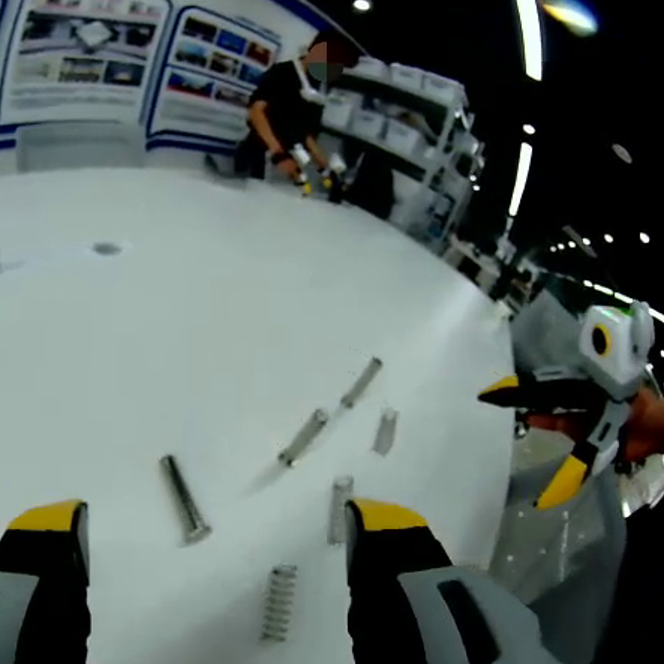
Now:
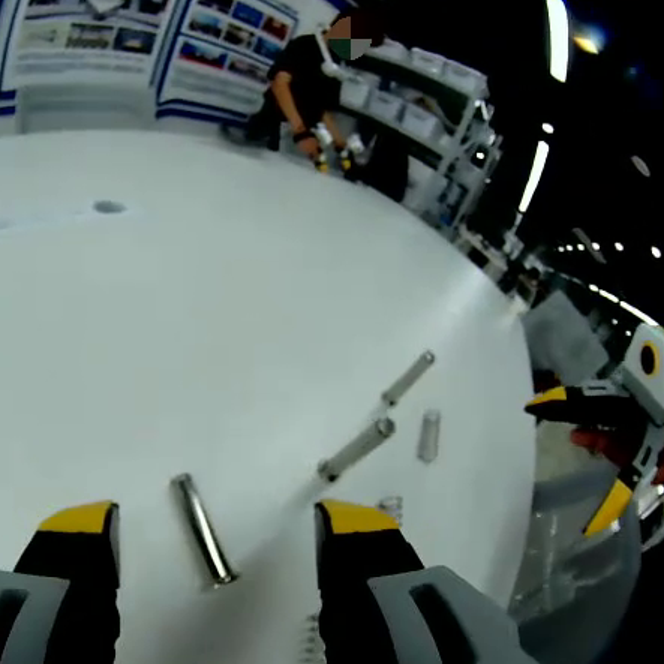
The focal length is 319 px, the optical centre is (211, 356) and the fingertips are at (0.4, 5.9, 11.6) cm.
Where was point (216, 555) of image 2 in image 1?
[193, 511]
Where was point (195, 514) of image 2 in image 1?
[178, 482]
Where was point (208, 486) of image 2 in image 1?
[188, 464]
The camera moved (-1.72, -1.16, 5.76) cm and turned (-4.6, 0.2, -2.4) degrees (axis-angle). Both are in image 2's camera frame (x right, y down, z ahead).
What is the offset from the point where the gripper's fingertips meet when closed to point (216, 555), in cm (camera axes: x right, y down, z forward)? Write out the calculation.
In image 1: (193, 511)
Lens distortion: too large to triangulate
Depth ≈ 12.2 cm
Right of the camera ≈ 0.2 cm
Down from the camera ≈ 8.8 cm
From the fingertips = (right, down, depth) - fingertips = (0.2, 8.8, 12.2) - (0.4, 5.9, 11.6) = (-0.2, 2.9, 0.6) cm
Between the fingers? no
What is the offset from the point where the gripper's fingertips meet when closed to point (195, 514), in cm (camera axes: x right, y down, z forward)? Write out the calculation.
In image 1: (178, 482)
Lens distortion: too large to triangulate
Depth ≈ 13.7 cm
Right of the camera ≈ -0.8 cm
Down from the camera ≈ 7.5 cm
From the fingertips = (right, down, depth) - fingertips = (-0.8, 7.5, 13.7) - (0.4, 5.9, 11.6) = (-1.2, 1.6, 2.1) cm
Between the fingers? no
